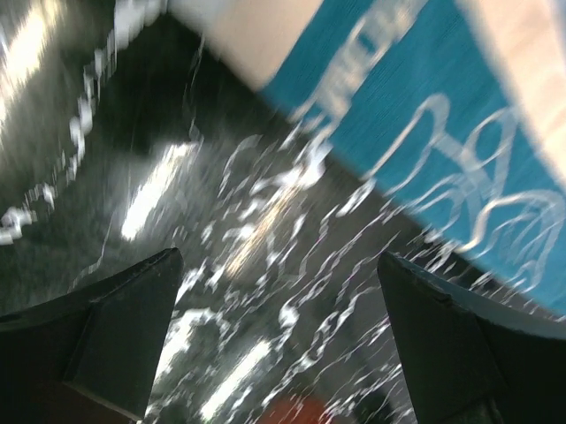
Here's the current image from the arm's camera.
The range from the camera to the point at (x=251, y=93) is 189 mm.
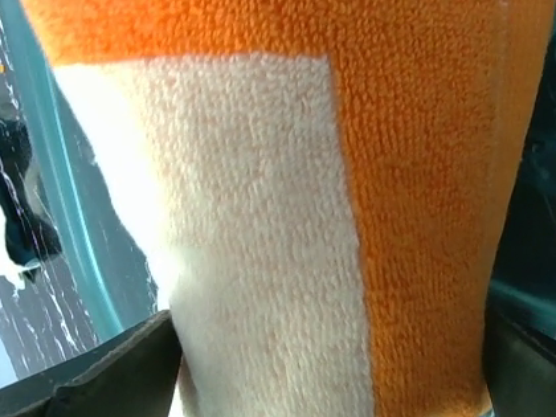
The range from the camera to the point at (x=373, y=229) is 99 mm.
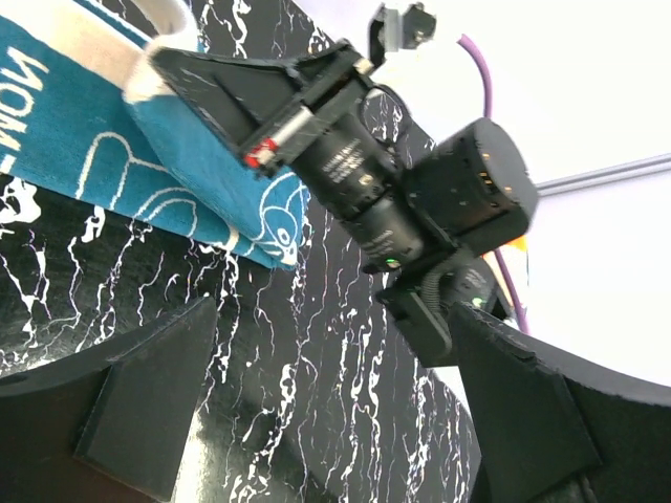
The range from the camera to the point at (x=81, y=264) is 335 mm.
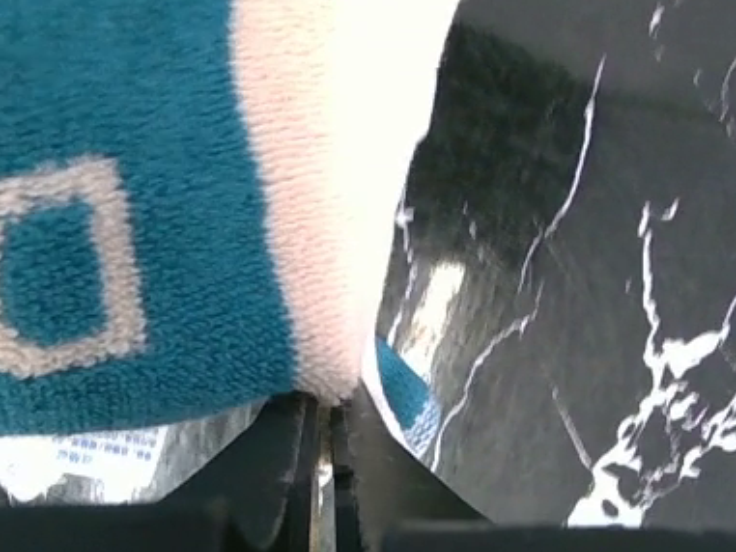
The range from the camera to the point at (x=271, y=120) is 113 mm.
